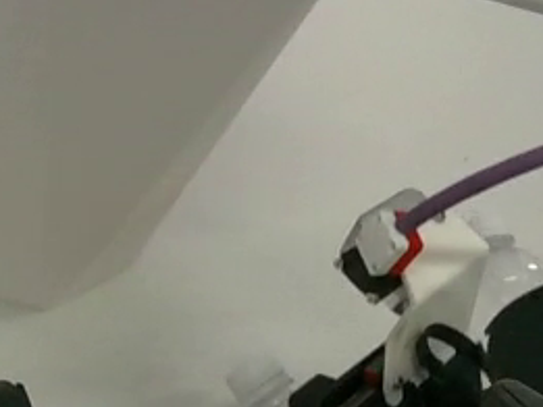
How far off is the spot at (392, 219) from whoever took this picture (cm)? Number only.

31.6

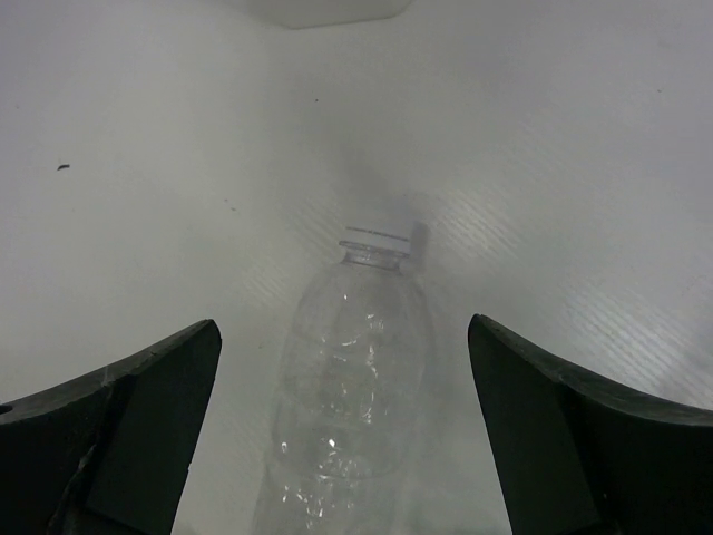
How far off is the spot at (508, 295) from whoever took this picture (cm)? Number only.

21.1

